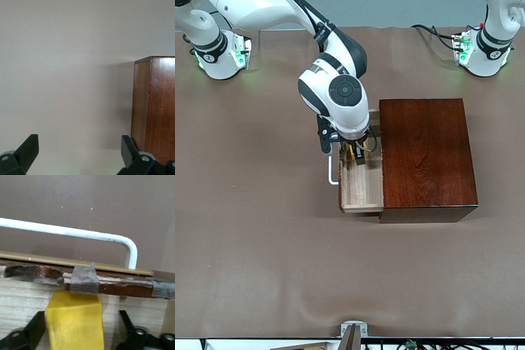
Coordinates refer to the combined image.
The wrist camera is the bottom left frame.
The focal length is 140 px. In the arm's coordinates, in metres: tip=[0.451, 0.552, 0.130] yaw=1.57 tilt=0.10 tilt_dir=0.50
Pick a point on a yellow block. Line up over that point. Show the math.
Yellow block: at (74, 322)
Spot straight below the gripper: (81, 314)
Error right in the image ≈ -0.005 m
Error up in the image ≈ 0.019 m (measured in the arm's xy plane; from this camera angle, the point appears below the landing spot)
Image right, in the arm's axes = (cos(yaw), sin(yaw)) = (cos(1.57), sin(1.57)) = (0.001, 1.000)
Image up, in the arm's axes = (-sin(yaw), cos(yaw)) = (-1.000, 0.001)
Move = error right × image right + error up × image up = -0.005 × (0.001, 1.000) + 0.019 × (-1.000, 0.001) = (-0.019, -0.005) m
New position = tip + move = (0.451, 0.552) + (-0.019, -0.005) = (0.432, 0.547) m
Distance to move = √((-0.019)² + (-0.005)²) = 0.01965 m
Lined up before the move (within 0.02 m)? 0.01965 < 0.02, so yes
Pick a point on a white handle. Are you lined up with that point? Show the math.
White handle: at (61, 230)
Spot straight below the gripper: (81, 314)
Error right in the image ≈ -0.014 m
Error up in the image ≈ 0.095 m
Image right, in the arm's axes = (cos(yaw), sin(yaw)) = (cos(1.57), sin(1.57)) = (0.001, 1.000)
Image up, in the arm's axes = (-sin(yaw), cos(yaw)) = (-1.000, 0.001)
Move = error right × image right + error up × image up = -0.014 × (0.001, 1.000) + 0.095 × (-1.000, 0.001) = (-0.095, -0.014) m
New position = tip + move = (0.451, 0.552) + (-0.095, -0.014) = (0.356, 0.538) m
Distance to move = √((-0.095)² + (-0.014)²) = 0.096 m
Lined up (within 0.02 m)? 0.096 ≥ 0.02, so no
